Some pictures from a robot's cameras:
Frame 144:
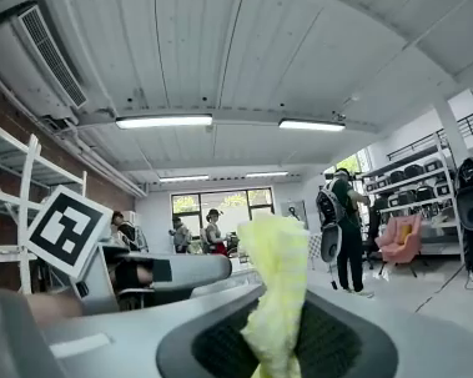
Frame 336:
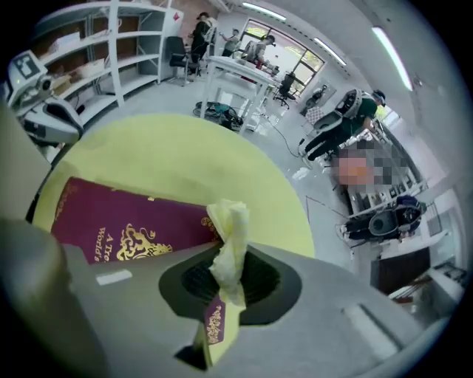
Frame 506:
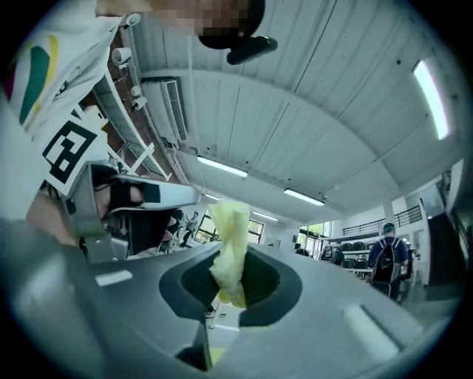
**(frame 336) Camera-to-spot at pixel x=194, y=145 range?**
0.20 meters

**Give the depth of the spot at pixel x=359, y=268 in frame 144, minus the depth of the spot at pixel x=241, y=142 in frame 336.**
1.47 meters

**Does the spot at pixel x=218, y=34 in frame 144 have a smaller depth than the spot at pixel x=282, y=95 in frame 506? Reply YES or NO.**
NO

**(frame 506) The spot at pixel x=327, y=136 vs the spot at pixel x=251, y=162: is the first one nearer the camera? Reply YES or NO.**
YES

